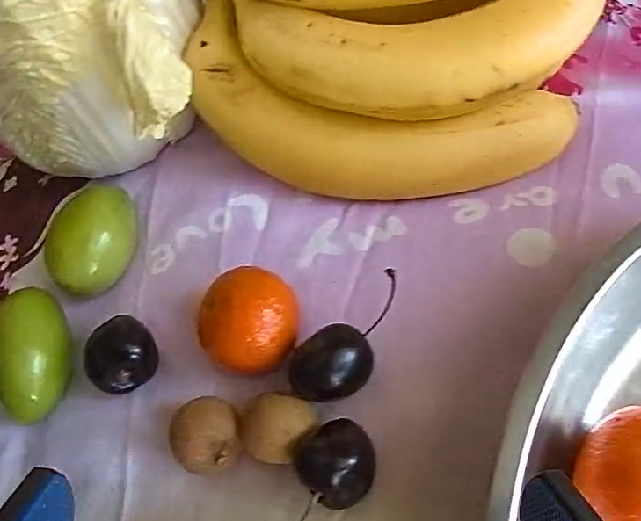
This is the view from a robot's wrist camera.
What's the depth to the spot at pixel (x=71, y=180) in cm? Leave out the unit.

25.3

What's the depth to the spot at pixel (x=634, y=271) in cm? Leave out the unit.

15.2

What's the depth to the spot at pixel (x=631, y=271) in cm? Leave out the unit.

15.1

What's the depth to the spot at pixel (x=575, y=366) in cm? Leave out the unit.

14.6

